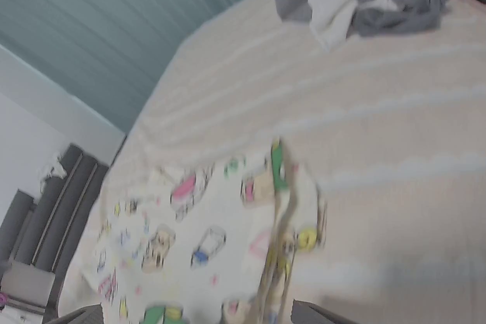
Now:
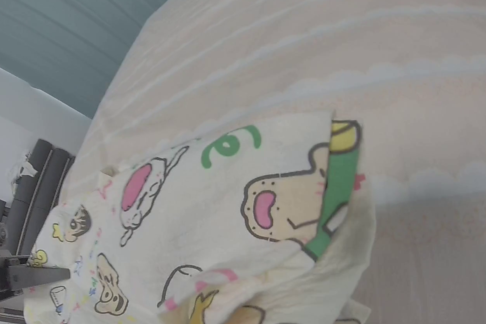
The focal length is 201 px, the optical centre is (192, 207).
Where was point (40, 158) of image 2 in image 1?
[70, 161]
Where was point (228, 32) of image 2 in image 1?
[246, 77]
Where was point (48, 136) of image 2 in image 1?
[80, 142]
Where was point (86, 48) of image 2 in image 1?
[123, 65]
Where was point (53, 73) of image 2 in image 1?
[90, 84]
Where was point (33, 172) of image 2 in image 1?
[62, 174]
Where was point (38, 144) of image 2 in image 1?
[70, 148]
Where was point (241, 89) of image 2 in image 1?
[249, 123]
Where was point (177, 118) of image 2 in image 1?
[206, 139]
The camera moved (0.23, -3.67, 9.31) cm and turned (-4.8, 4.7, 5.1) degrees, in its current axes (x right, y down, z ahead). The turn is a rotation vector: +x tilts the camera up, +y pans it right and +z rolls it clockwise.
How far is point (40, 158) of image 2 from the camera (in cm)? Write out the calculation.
Same point in image 1: (70, 161)
Lens distortion: too large to triangulate
Depth ≈ 152.6 cm
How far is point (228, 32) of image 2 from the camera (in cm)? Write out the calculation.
Same point in image 1: (246, 77)
Lens distortion: too large to triangulate
Depth ≈ 21.5 cm
